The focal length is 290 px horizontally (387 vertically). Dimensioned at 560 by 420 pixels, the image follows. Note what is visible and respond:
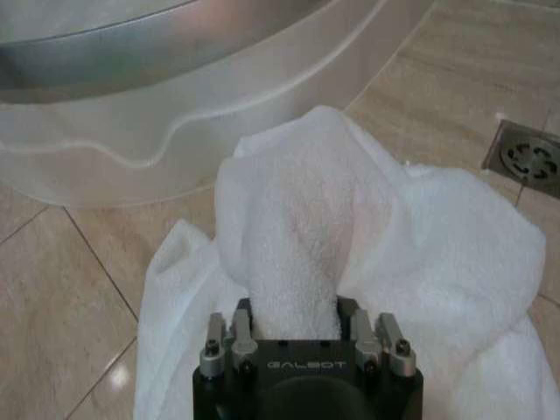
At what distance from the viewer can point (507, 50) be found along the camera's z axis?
56.4cm

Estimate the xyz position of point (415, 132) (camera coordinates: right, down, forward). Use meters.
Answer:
(0.220, -0.104, 0.482)

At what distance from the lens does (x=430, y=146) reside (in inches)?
18.21

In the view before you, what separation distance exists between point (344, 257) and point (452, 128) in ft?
1.17

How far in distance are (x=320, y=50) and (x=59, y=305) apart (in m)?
0.49

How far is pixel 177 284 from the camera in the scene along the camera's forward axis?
1.073ft

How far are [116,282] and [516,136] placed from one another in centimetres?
63.5

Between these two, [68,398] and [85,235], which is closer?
[68,398]

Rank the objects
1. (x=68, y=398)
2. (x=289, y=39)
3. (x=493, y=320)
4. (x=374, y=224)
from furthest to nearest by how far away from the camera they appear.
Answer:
(x=289, y=39), (x=68, y=398), (x=374, y=224), (x=493, y=320)

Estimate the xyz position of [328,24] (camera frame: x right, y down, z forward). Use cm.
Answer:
(6.9, -22.7, 45.3)

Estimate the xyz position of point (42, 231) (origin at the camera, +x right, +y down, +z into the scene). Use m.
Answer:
(-0.416, 0.022, 0.485)

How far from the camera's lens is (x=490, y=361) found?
18.9 cm

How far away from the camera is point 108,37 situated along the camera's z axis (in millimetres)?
347

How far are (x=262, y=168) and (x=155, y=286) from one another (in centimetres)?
18.4

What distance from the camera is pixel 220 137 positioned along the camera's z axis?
17.33 inches

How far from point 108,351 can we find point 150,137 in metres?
0.23

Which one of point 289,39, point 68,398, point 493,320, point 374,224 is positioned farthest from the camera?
point 289,39

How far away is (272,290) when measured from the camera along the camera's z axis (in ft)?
0.63

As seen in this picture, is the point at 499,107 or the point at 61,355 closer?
the point at 61,355

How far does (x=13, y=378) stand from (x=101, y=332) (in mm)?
113

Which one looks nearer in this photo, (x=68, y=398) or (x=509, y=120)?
(x=68, y=398)

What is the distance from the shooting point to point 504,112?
48.0cm

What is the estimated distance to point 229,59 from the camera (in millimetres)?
407
